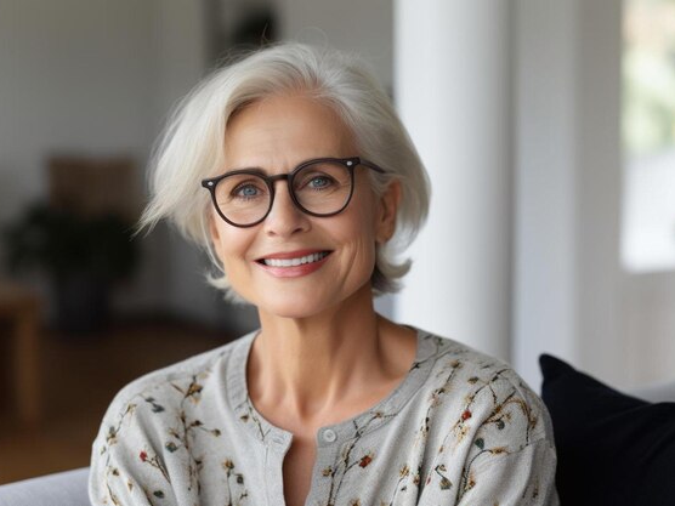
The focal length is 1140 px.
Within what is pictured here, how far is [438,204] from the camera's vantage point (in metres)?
2.70

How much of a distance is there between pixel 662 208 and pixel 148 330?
2108 millimetres

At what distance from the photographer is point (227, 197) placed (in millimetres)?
1547

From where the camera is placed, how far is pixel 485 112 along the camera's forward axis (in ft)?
8.76

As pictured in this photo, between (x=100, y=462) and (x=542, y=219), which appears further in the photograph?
(x=542, y=219)

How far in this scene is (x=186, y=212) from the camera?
1661 millimetres

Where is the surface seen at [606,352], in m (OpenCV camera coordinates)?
(0.97, 0.36, 4.09)

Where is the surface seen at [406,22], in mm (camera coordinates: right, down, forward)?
(163, -549, 2708)

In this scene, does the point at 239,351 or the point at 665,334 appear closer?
the point at 239,351

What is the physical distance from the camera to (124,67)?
3.50 metres

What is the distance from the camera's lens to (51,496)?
1.61m

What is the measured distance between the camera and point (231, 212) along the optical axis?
61.0 inches

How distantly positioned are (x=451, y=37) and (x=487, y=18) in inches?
3.9

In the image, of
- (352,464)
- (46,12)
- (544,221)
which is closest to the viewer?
(352,464)

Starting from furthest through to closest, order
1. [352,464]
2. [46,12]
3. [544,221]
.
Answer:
[544,221] → [46,12] → [352,464]

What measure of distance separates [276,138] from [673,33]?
3.36 meters

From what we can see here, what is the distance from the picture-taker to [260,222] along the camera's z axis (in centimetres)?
153

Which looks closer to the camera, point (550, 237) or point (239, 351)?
point (239, 351)

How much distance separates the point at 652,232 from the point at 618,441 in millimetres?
3002

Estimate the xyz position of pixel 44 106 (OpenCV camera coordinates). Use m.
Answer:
(-0.87, -0.44, 3.37)

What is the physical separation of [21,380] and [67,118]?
0.81m

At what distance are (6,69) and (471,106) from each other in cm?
142

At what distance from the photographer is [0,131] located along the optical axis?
10.9 ft
